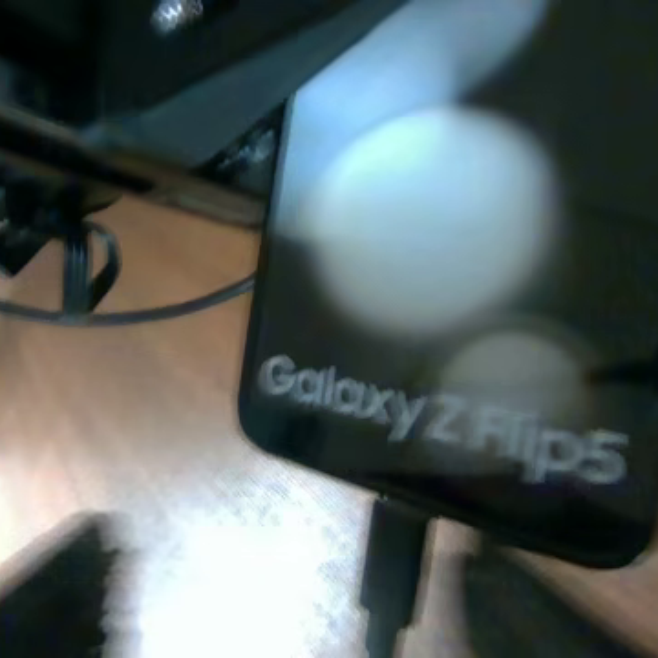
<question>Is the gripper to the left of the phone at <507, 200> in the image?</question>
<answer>Yes</answer>
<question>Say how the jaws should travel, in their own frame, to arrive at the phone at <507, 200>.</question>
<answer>0.031 m right, 0.053 m up and 0.012 m forward</answer>
